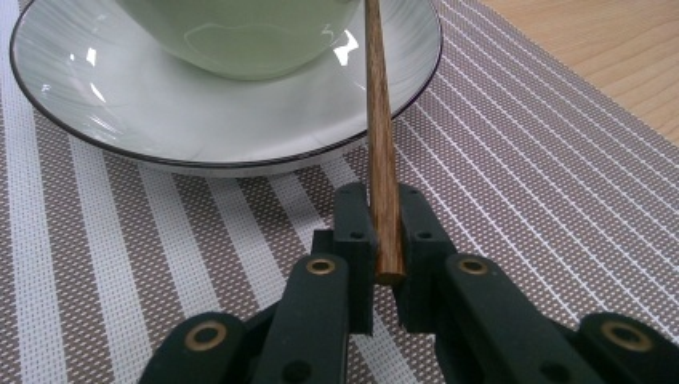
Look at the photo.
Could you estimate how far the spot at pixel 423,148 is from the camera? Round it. ~17 cm
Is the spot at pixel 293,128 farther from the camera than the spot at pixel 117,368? yes
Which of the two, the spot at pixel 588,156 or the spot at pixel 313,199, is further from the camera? the spot at pixel 588,156
